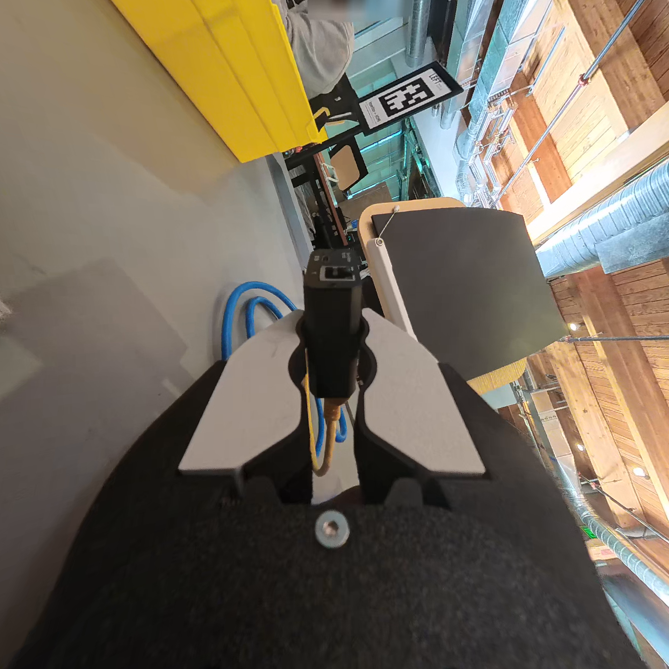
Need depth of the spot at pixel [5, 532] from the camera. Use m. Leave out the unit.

0.072

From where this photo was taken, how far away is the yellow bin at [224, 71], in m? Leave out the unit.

0.246

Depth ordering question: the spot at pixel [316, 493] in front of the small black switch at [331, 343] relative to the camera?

No.

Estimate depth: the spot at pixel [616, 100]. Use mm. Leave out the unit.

2386

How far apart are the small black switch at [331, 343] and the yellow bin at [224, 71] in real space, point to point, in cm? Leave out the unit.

28.7

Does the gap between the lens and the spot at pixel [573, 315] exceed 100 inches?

Yes.

